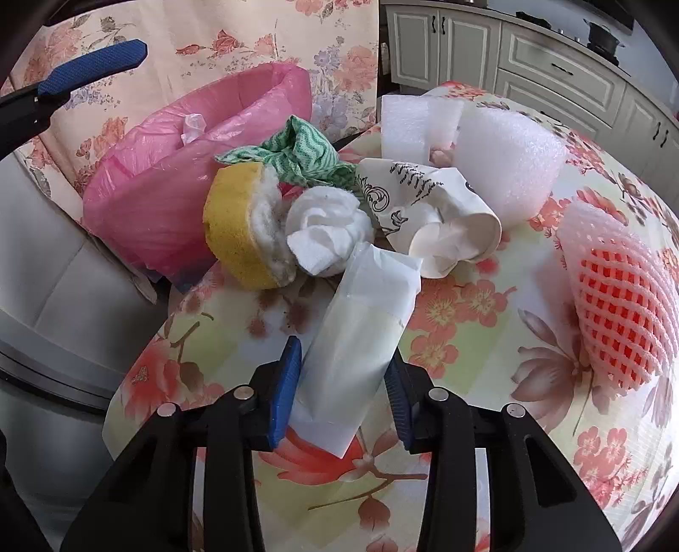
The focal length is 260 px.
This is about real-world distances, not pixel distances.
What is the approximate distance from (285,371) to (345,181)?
11.6 cm

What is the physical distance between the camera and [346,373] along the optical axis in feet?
0.339

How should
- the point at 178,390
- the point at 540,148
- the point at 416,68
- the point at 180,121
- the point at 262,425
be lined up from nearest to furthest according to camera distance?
the point at 262,425 → the point at 540,148 → the point at 178,390 → the point at 180,121 → the point at 416,68

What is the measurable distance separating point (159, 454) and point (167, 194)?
148mm

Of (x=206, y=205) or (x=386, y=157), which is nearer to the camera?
(x=206, y=205)

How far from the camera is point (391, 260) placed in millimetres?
111

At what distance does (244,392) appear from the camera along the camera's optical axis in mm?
76

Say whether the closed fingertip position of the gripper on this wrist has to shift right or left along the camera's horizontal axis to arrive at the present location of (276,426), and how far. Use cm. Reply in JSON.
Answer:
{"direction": "left", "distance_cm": 2.1}

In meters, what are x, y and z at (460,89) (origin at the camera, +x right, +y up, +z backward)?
(0.174, 0.280, -0.278)

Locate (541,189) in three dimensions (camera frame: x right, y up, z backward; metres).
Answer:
(0.129, 0.059, -0.124)

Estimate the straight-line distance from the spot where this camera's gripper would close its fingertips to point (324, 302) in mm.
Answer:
32

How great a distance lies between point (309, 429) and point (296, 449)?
0.020 meters

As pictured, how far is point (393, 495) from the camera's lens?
93 millimetres

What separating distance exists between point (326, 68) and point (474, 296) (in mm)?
502

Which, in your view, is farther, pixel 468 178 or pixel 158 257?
pixel 158 257

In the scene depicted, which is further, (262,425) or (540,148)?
(540,148)

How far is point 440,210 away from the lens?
10.5 centimetres

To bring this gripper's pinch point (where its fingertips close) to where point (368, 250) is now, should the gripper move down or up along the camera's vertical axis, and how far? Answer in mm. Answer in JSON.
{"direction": "up", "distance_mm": 50}

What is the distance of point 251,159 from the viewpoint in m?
0.129

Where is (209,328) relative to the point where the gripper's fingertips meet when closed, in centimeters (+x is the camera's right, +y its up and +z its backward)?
(-8.6, 0.6, -2.3)

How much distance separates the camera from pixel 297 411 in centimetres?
10.7

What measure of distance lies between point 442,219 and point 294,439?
0.127m

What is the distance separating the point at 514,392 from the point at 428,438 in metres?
0.078

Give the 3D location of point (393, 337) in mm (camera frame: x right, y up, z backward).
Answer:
(22, -23, -105)

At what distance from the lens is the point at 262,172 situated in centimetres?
12.1

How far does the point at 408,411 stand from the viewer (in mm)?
74

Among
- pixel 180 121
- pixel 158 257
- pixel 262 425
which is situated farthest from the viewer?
pixel 180 121
